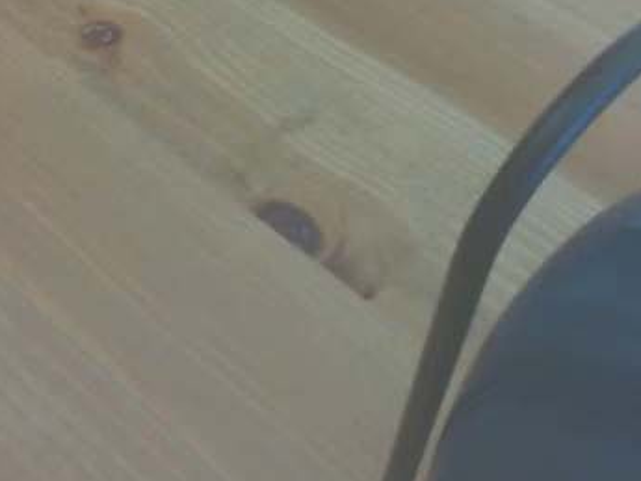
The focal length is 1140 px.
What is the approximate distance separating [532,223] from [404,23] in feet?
0.224

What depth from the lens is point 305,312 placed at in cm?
26.0

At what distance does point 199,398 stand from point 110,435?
20mm

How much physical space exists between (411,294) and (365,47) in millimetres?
74

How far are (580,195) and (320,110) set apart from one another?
0.067 m

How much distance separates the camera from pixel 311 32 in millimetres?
301

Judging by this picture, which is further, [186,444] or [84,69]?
[84,69]

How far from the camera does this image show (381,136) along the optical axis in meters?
0.285

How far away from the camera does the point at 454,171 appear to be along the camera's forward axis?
10.99 inches

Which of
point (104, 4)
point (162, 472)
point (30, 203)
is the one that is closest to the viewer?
point (162, 472)

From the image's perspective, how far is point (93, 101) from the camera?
29.1cm

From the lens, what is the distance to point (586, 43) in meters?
0.298

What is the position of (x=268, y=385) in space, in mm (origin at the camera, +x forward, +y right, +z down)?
(252, -11, 32)

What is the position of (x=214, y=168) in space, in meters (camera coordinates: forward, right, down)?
(0.280, -0.026, -0.018)

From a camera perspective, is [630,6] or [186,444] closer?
[186,444]

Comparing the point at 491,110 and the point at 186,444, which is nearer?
the point at 186,444

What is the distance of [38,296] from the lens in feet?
0.863

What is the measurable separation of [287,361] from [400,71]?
3.39 inches

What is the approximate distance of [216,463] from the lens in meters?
0.243

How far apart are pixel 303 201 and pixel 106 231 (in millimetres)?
48

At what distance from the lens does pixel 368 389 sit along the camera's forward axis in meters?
0.251

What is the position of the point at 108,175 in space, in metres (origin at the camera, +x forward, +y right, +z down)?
(0.280, -0.052, -0.016)

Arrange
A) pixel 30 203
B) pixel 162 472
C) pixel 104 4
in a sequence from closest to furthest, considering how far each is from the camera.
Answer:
pixel 162 472 → pixel 30 203 → pixel 104 4
